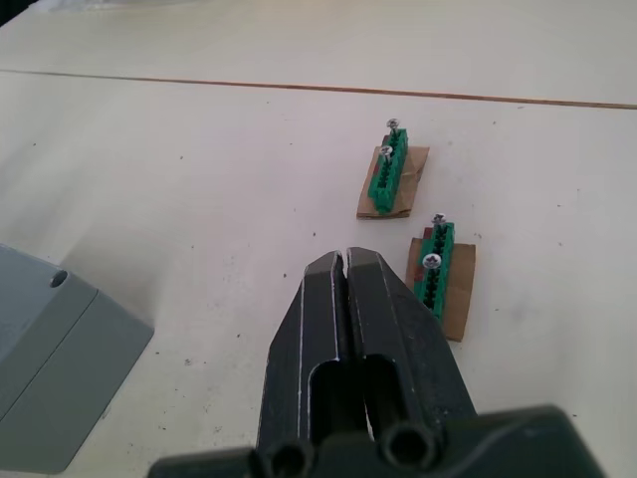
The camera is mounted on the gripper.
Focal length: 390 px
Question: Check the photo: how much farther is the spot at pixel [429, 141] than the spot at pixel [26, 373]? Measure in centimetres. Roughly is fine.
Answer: Close to 7 centimeters.

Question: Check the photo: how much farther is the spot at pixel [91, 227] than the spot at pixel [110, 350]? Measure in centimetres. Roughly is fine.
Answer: Close to 8 centimeters.

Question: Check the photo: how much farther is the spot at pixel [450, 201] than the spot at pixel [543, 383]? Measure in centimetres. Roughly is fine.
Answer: Close to 5 centimeters.

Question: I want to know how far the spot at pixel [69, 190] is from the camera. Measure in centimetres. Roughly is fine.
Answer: That's 28 centimeters.

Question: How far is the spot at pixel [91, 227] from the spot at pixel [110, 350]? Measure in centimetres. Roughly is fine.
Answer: 11 centimeters or so.

